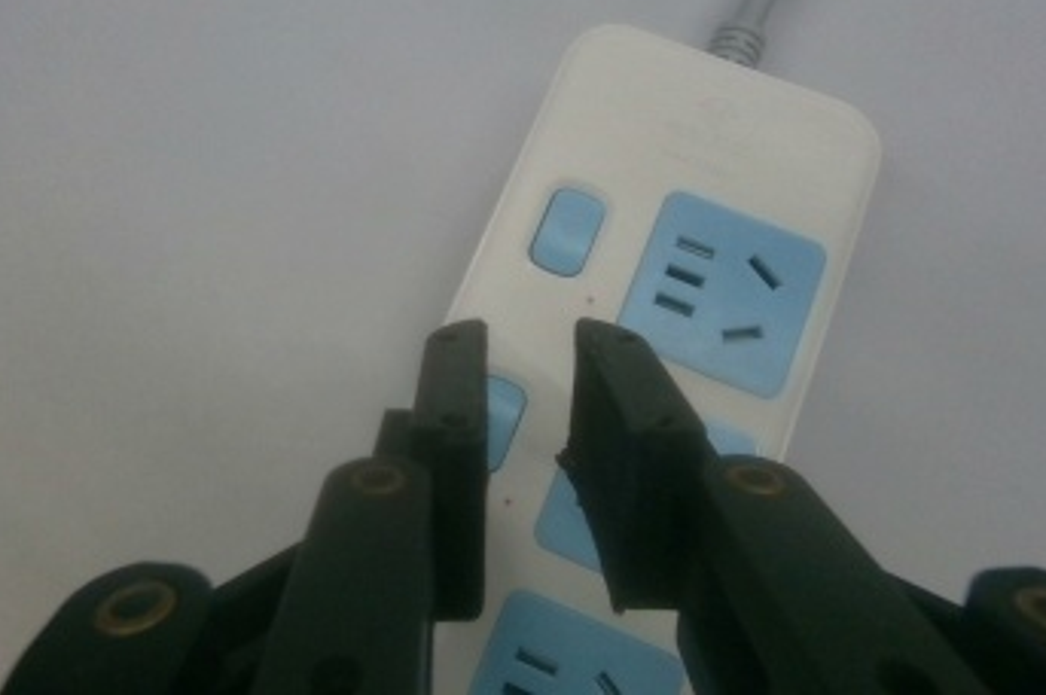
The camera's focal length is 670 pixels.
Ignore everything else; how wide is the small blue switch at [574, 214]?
~0.011 meters

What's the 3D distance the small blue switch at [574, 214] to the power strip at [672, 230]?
~0.020 meters

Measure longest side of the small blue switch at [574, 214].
~0.018 meters

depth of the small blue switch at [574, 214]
~0.137 meters

